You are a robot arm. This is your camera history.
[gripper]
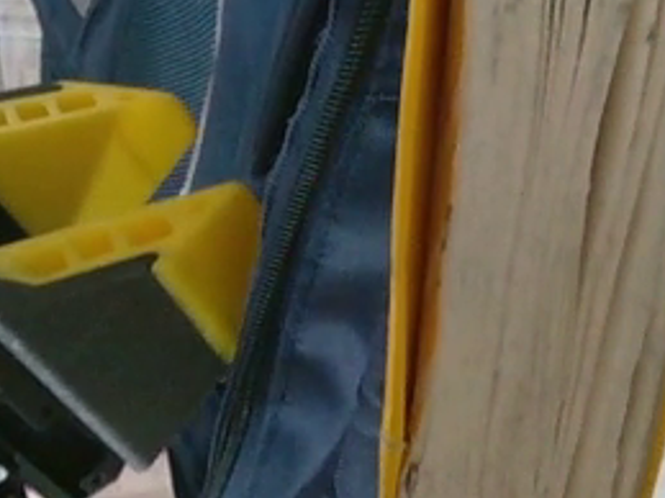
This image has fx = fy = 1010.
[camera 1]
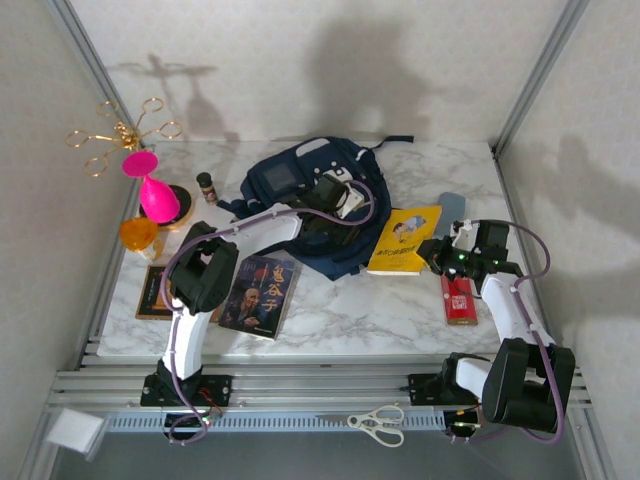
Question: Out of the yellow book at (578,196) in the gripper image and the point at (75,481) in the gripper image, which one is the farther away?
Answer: the point at (75,481) in the gripper image

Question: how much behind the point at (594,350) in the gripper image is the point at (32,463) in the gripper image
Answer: 7.2 inches

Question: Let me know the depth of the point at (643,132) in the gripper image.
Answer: 2.2 inches

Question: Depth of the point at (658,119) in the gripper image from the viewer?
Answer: 2.2 inches

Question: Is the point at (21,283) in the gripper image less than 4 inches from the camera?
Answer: no

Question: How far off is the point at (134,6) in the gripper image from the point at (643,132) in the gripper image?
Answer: 14.2 inches

